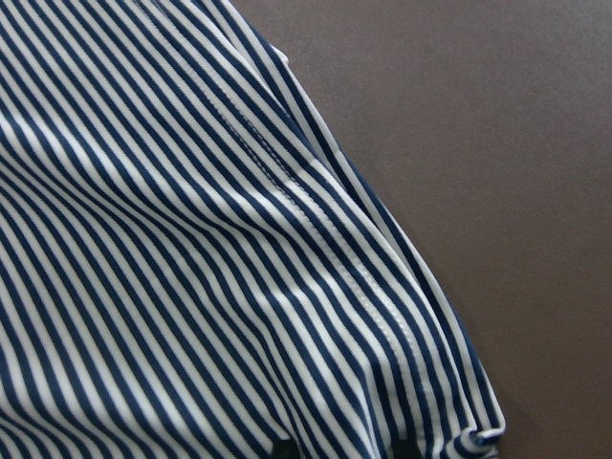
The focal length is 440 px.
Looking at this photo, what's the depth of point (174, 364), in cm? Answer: The camera is 16.1 cm from point (174, 364).
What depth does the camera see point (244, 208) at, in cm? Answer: Depth: 16.6 cm.
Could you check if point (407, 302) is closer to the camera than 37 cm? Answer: yes
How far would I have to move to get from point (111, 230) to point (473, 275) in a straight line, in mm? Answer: Just about 142 mm.
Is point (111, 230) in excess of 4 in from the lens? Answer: yes
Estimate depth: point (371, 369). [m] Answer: Roughly 0.148 m from the viewpoint.
